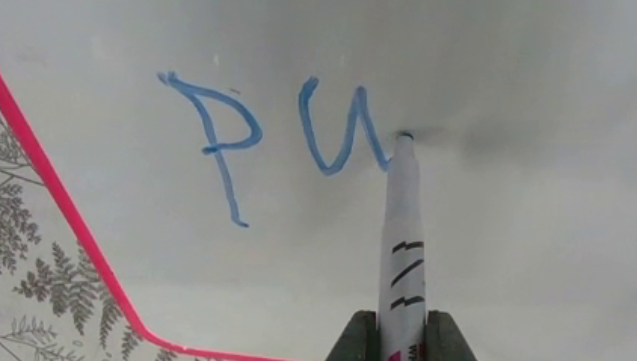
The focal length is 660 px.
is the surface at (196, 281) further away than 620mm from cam no
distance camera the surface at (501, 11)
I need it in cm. Close to 14.0cm.
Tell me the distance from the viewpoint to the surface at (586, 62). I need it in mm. 145mm or so.
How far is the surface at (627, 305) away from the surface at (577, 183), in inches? That's roughly 2.9in.
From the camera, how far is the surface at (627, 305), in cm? Depth: 22.0cm.
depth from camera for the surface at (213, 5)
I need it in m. 0.154m from the camera.
